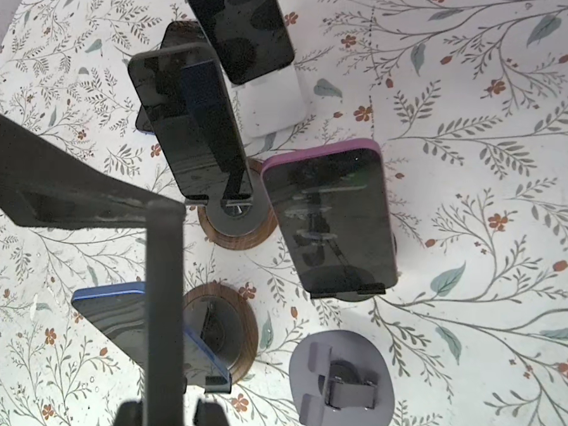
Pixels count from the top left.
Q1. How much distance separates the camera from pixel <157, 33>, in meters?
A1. 0.54

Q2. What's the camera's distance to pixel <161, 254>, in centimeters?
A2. 8

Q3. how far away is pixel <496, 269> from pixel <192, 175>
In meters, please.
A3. 0.25

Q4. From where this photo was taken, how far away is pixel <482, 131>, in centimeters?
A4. 42

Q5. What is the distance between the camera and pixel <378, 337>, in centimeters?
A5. 40

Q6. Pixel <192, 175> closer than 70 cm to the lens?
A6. Yes

